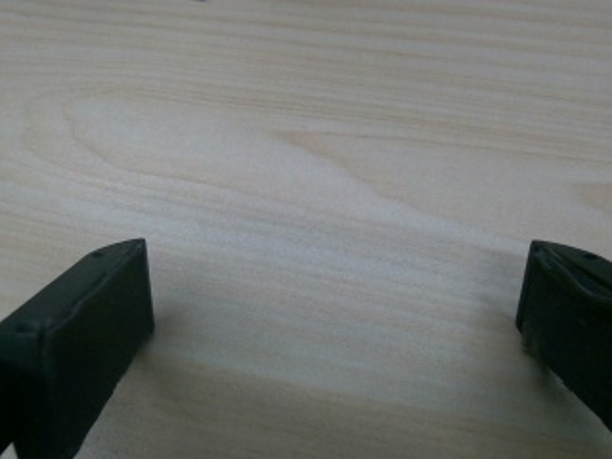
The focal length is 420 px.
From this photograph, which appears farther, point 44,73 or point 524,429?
point 44,73

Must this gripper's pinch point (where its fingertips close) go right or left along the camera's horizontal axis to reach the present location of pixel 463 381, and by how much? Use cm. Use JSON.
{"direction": "right", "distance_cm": 2.9}

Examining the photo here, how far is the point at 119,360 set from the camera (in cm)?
6.9

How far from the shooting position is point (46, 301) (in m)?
0.057

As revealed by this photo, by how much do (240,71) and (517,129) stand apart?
9.0 centimetres

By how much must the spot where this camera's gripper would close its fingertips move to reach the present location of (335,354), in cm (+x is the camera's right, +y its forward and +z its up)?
(0.1, -1.8, -2.2)

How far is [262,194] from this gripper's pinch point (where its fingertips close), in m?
0.024

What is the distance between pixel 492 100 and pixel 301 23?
0.072 m

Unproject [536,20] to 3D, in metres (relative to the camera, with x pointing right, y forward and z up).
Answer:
(0.083, 0.151, 0.076)

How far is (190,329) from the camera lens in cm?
9.7

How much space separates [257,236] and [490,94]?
0.088 metres

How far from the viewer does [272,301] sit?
10.1 centimetres

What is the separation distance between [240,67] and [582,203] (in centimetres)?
11.1

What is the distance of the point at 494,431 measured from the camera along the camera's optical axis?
8.8 centimetres

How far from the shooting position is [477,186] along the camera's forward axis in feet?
0.384

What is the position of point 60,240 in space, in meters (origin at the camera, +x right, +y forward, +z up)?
(-0.065, 0.108, -0.003)

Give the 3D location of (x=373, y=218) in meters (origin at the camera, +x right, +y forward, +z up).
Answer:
(0.018, 0.112, 0.003)

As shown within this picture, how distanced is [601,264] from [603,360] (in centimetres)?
1.7

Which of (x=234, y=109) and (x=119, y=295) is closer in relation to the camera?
(x=119, y=295)

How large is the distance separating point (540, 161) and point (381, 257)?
0.057 m

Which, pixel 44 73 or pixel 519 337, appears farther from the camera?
pixel 44 73

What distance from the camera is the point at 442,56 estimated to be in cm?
14.2

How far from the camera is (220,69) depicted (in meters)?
0.139

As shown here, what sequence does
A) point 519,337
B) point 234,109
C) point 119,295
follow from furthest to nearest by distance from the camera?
point 234,109
point 519,337
point 119,295

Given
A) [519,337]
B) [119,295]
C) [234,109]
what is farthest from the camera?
[234,109]

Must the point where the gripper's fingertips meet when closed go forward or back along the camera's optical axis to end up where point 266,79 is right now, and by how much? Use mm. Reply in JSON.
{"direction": "forward", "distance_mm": 24}

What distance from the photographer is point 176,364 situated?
9.4 centimetres
